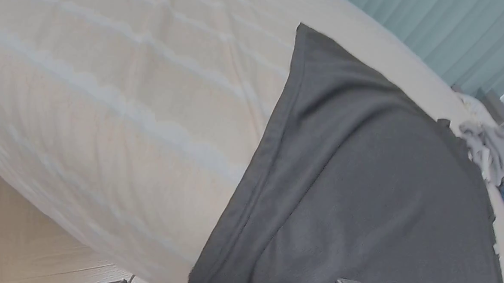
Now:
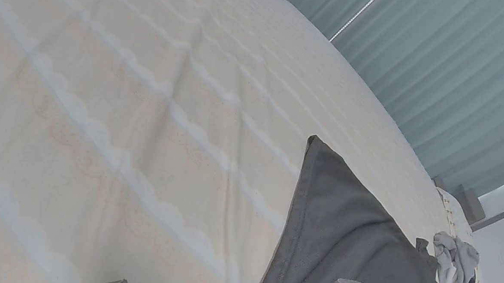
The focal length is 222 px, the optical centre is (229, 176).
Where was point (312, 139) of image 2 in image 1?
[299, 27]
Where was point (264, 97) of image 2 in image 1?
[247, 7]
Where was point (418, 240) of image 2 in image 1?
[440, 120]
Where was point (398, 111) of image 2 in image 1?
[396, 28]
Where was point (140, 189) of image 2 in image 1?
[161, 53]
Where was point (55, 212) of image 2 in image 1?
[99, 70]
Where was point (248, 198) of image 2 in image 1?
[249, 59]
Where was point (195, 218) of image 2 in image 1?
[208, 66]
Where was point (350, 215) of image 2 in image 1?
[351, 77]
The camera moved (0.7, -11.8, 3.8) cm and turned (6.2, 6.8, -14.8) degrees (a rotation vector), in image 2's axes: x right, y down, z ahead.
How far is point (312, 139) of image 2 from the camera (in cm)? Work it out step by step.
Same point in image 1: (299, 27)
Lens distortion: too large to triangulate
Depth by eye ≈ 31.9 cm
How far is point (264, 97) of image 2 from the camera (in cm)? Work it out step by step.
Same point in image 1: (247, 7)
Lens distortion: too large to triangulate
Depth by eye ≈ 30.6 cm
